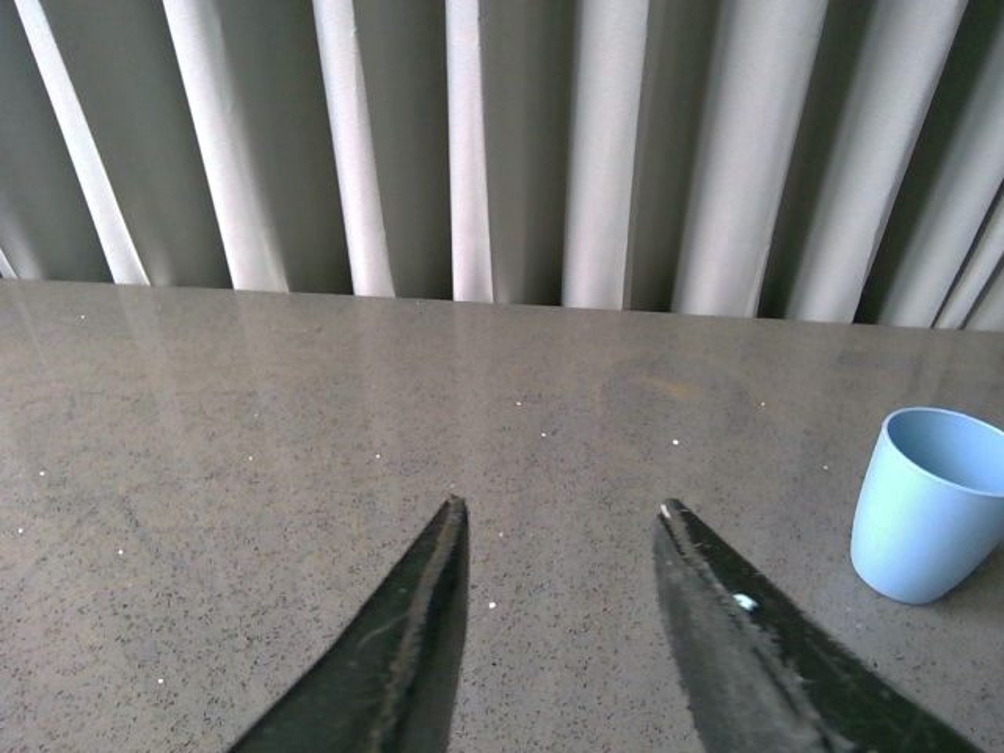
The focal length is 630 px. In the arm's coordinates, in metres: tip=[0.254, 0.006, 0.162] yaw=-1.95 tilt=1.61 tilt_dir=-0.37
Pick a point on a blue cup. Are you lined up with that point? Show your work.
Blue cup: pixel (929, 518)
Where the gripper would land if it went straight down: below the picture
Offset right in the picture ~ 0.229 m
Offset up in the picture ~ 0.185 m
Picture right, in the arm's axes = (cos(yaw), sin(yaw)) = (cos(-1.95), sin(-1.95)) = (-0.370, -0.929)
Picture up, in the arm's axes = (-sin(yaw), cos(yaw)) = (0.929, -0.370)
Move = offset right * picture right + offset up * picture up = 0.229 * (-0.370, -0.929) + 0.185 * (0.929, -0.370) = (0.087, -0.281) m
Target = tip + move = (0.254, 0.006) + (0.087, -0.281) = (0.341, -0.275) m
Length of the move = sqrt(0.087**2 + (-0.281)**2) = 0.294 m
Lined up (within 0.02 m)? 0.294 >= 0.02, so no
